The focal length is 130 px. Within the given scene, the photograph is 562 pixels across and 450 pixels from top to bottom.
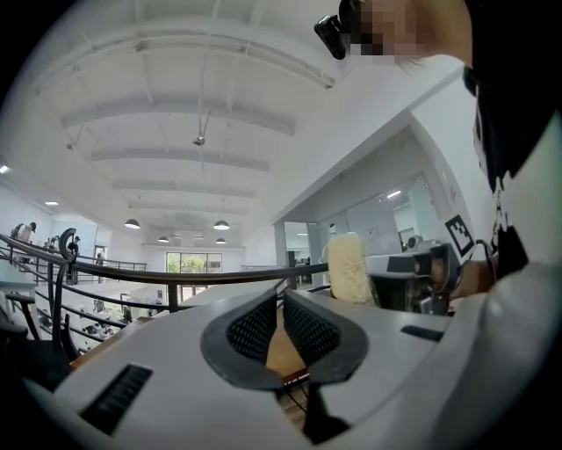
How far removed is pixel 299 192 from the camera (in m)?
2.332

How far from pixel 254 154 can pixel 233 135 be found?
30.88 inches

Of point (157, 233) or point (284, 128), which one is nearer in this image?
point (284, 128)

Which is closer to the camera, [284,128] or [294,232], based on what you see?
[284,128]

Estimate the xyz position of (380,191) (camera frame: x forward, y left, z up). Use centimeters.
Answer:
(268.4, -242.6, 81.8)

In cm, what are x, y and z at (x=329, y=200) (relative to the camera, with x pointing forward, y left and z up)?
(402.5, -159.4, 77.5)

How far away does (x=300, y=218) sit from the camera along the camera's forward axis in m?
4.602

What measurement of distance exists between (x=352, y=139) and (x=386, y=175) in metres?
2.059

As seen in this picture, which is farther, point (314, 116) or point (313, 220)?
point (313, 220)

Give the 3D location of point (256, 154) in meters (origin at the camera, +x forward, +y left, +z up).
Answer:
(3.286, 0.607, 1.906)

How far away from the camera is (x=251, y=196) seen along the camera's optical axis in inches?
194.16

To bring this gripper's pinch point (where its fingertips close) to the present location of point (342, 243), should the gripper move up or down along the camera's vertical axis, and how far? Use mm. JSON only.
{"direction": "up", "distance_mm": 31}

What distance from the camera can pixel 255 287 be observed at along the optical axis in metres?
2.393

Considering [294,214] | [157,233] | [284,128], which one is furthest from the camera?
[157,233]

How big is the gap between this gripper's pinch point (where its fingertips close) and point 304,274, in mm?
1136

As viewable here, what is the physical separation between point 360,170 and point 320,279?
3.458 metres

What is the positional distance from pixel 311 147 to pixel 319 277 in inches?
150.00

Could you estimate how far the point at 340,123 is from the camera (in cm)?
141.5

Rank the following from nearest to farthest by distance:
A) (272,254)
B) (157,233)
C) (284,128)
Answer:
(284,128)
(272,254)
(157,233)

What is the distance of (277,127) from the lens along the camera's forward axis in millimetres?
2342

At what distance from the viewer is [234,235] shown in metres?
6.964

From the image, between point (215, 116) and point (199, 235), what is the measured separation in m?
5.764

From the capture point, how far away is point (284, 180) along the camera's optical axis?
2.919 metres

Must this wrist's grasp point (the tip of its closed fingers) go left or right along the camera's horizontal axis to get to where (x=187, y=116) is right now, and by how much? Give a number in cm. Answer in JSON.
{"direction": "left", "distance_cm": 171.0}

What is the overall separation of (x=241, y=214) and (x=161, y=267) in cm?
533.3

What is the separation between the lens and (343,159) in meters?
1.449

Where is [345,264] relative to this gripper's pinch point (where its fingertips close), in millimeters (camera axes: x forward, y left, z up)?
(38, -72, 5)
